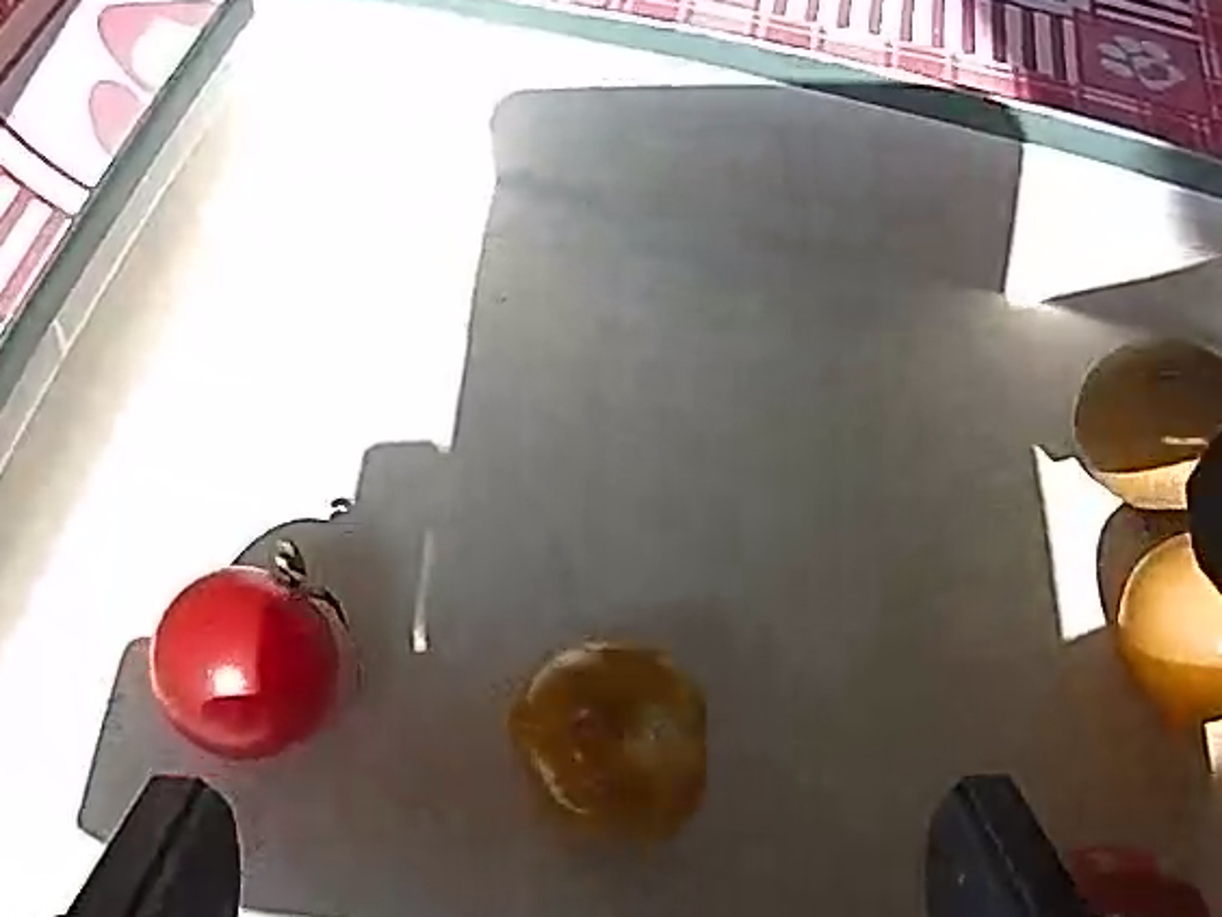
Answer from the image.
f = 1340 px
Of the two sideways gaps around the red tomato located at (245, 657), is the gap to the left border the smaller one? Format: JSON
=> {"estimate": "yes"}
Scanning this image right to left, as in Arabic, would you reach the red tomato located at (245, 657) after or before the centre? Format: JSON
=> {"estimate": "after"}
